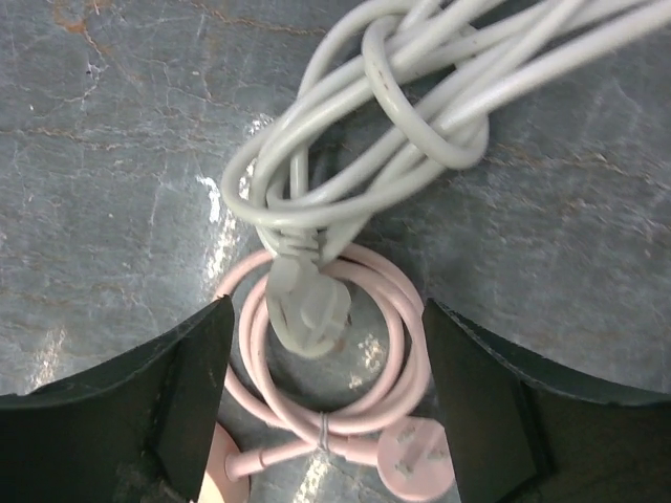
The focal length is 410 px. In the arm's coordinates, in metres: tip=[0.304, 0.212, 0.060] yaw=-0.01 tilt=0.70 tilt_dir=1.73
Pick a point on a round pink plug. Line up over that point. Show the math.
Round pink plug: at (413, 459)
Going straight down, the gripper lands at: (333, 298)
Gap right in the image: about 0.034 m
Gap up in the image: about -0.078 m
Image right, in the arm's axes = (cos(yaw), sin(yaw)) = (cos(-0.01), sin(-0.01)) = (1.000, -0.010)
Image up, in the arm's axes = (-sin(yaw), cos(yaw)) = (0.010, 1.000)
Move = gap right * image right + gap up * image up = 0.034 * (1.000, -0.010) + (-0.078) * (0.010, 1.000) = (0.033, -0.078) m
New position = tip + move = (0.304, 0.212) + (0.033, -0.078) = (0.337, 0.134) m
Distance to move = sqrt(0.033^2 + (-0.078)^2) = 0.085 m
Already lined up (within 0.02 m)? 0.085 >= 0.02, so no
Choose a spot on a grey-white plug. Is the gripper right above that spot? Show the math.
Grey-white plug: at (306, 305)
Going straight down, the gripper lands at: (333, 298)
Gap right in the image: about -0.010 m
Gap up in the image: about -0.002 m
Image right, in the arm's axes = (cos(yaw), sin(yaw)) = (cos(-0.01), sin(-0.01)) = (1.000, -0.010)
Image up, in the arm's axes = (-sin(yaw), cos(yaw)) = (0.010, 1.000)
Move = gap right * image right + gap up * image up = -0.010 * (1.000, -0.010) + (-0.002) * (0.010, 1.000) = (-0.010, -0.002) m
New position = tip + move = (0.304, 0.212) + (-0.010, -0.002) = (0.294, 0.210) m
Distance to move = sqrt((-0.010)^2 + (-0.002)^2) = 0.010 m
Lined up (within 0.02 m)? 0.010 < 0.02, so yes
